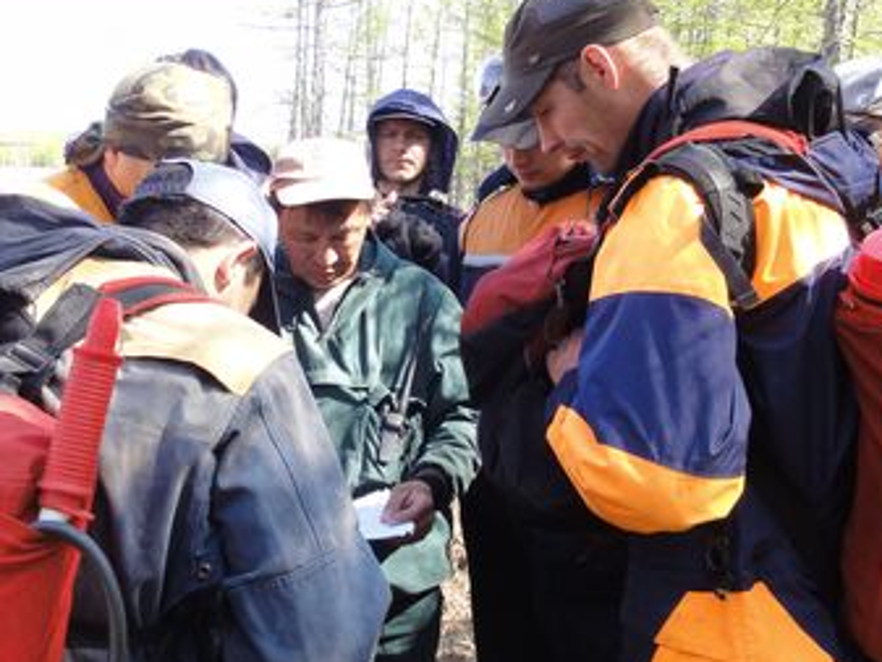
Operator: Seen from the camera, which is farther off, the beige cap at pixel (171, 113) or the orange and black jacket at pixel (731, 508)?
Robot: the beige cap
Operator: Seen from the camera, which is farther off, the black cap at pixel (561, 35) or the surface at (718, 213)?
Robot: the black cap at pixel (561, 35)
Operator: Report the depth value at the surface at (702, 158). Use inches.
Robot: 58.3 inches
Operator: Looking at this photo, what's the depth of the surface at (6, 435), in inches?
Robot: 44.4 inches
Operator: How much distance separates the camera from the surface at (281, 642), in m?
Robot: 1.349 metres
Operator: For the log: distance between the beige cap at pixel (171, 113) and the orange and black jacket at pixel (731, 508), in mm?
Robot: 1307 millimetres
